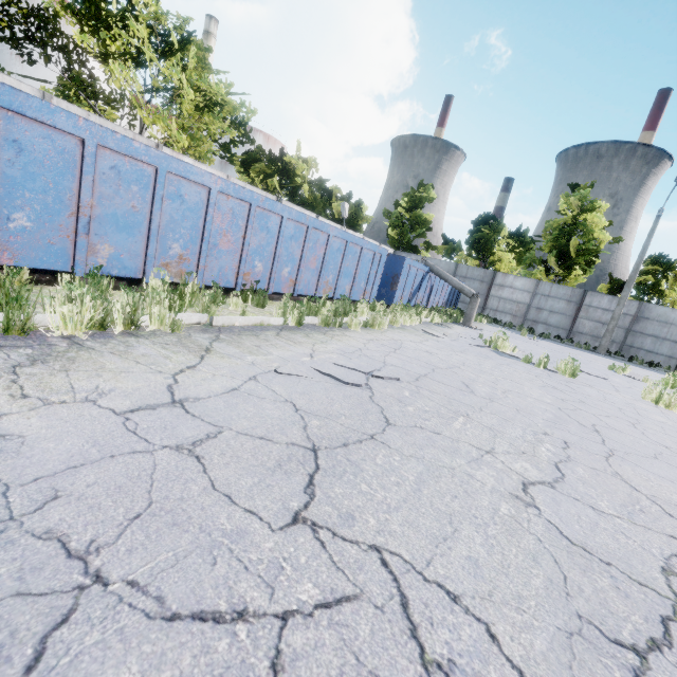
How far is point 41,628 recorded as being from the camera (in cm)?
105

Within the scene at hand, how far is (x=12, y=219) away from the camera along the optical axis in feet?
13.8

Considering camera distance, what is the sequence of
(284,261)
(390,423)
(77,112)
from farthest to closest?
(77,112)
(284,261)
(390,423)

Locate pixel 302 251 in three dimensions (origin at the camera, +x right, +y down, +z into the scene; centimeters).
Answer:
(-96, -228, 886)

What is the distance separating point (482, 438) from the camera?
133 inches

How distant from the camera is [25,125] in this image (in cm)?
405

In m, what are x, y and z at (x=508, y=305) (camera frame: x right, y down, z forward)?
(12.59, -2.47, 25.11)

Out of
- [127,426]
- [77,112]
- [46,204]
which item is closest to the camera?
[127,426]

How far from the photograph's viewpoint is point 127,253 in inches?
214

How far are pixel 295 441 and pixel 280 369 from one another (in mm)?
1407

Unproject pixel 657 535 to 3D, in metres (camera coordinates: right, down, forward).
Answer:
(2.30, 1.42, 2.44)

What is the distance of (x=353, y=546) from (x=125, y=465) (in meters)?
1.27

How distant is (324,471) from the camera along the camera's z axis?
2199 mm

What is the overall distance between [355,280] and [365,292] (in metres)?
0.97

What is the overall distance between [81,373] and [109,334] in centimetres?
109

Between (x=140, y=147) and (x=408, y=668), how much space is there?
21.1ft

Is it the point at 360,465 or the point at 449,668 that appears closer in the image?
the point at 449,668

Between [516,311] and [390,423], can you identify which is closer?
[390,423]

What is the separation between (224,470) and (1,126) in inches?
194

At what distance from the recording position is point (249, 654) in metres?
1.12

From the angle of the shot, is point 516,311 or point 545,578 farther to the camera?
point 516,311

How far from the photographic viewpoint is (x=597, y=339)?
882 inches

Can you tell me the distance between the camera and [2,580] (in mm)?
1149
